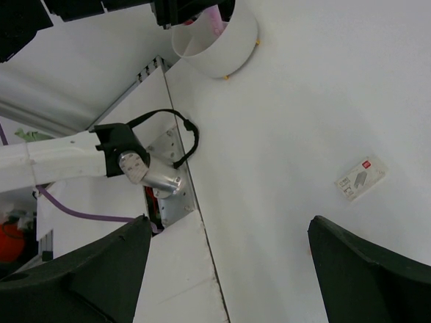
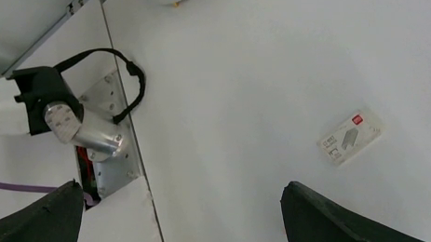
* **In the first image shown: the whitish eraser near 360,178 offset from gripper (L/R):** Right 16.4 cm.
